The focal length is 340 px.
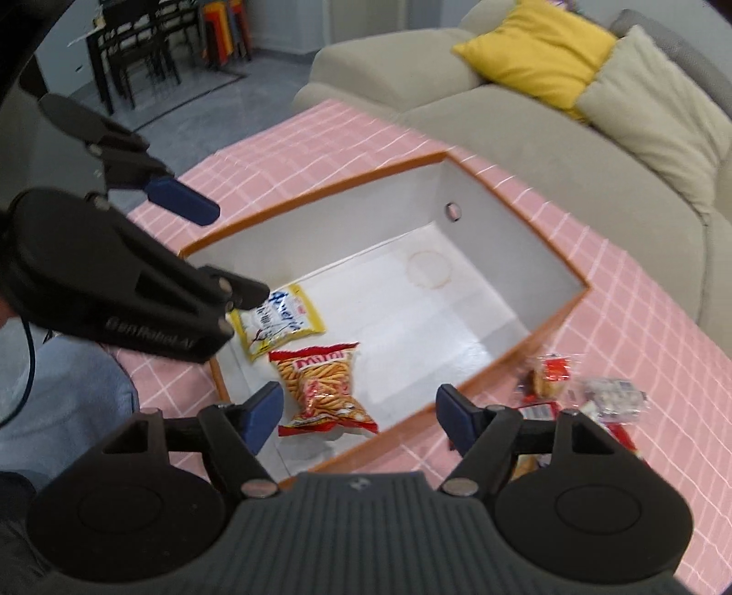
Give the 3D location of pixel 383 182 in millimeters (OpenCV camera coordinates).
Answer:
(22, -131, 336)

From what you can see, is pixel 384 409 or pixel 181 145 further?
pixel 181 145

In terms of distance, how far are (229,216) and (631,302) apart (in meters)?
0.588

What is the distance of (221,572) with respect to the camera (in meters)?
0.034

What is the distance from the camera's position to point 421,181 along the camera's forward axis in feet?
1.190

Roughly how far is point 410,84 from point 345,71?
0.160 metres

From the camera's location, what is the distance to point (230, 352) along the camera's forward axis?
0.338 metres

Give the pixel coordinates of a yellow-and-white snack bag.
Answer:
[279, 325]

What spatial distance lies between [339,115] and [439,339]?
0.505 metres

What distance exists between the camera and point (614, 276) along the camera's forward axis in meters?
0.403

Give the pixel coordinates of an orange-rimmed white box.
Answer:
(517, 238)

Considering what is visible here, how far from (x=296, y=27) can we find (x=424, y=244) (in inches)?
85.97

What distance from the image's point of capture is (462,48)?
28.53 inches

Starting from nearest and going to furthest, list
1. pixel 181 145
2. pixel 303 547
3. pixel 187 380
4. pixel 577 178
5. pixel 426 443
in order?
pixel 303 547, pixel 426 443, pixel 187 380, pixel 577 178, pixel 181 145

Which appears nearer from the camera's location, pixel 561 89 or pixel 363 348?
pixel 363 348

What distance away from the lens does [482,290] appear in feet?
1.253

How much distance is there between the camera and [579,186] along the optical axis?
505 millimetres

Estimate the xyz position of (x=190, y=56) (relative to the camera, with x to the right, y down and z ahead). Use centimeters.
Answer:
(-158.9, -234.2, 223.0)

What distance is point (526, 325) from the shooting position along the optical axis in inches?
13.90
